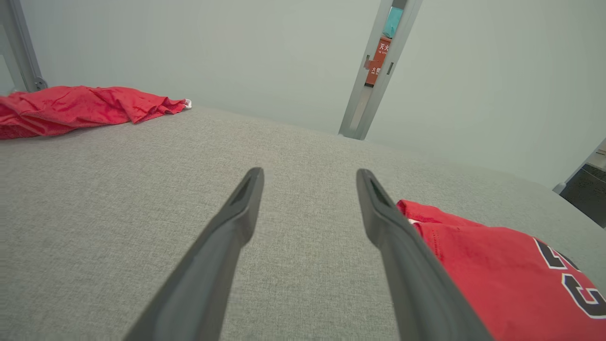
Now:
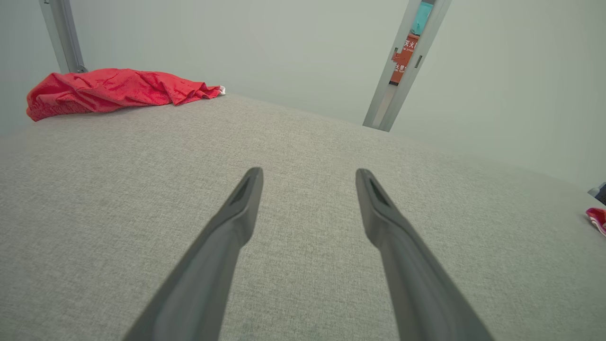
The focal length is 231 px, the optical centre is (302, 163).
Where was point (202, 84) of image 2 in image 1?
[165, 99]
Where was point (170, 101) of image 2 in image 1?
[129, 119]
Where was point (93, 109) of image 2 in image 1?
[41, 132]
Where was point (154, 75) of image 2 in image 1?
[110, 91]
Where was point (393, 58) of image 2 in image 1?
[365, 66]
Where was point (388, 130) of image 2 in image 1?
[363, 138]
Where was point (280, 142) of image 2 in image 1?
[248, 160]
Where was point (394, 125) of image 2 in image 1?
[368, 133]
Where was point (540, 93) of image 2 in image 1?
[506, 95]
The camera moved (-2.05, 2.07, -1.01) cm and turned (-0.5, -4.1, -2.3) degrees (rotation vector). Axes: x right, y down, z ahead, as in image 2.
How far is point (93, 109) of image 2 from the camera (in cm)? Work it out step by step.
Match in image 1: (41, 132)
Lens distortion: too large to triangulate
Estimated depth ~ 30.7 cm
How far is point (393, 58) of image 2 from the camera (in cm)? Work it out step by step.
Match in image 1: (365, 66)
Lens distortion: small
With the camera's turn undone = (365, 66) rotated by (0.5, 4.1, 2.3) degrees = (387, 64)
Shift in x = 387 - 393 = -6 px, too small to triangulate
Estimated depth ~ 66.9 cm
